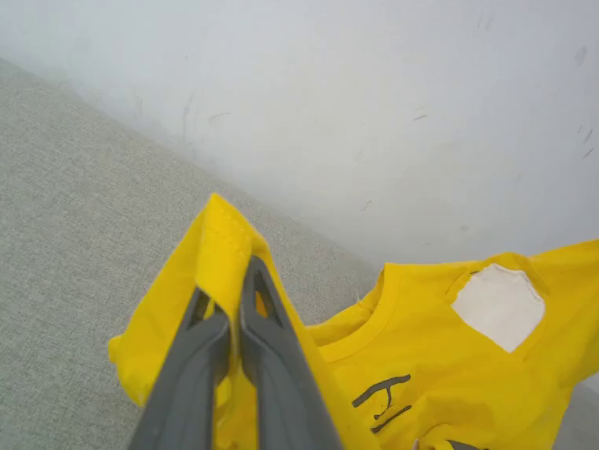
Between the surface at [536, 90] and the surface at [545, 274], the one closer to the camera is the surface at [545, 274].
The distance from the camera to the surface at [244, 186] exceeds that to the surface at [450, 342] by 23.7 cm.
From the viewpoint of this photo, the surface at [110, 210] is 26.0 cm away.
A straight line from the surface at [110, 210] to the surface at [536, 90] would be 43.9 cm long.
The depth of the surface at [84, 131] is 31.0 cm.
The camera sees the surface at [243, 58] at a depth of 43.8 cm.
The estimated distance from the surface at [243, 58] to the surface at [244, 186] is 17.0 cm.
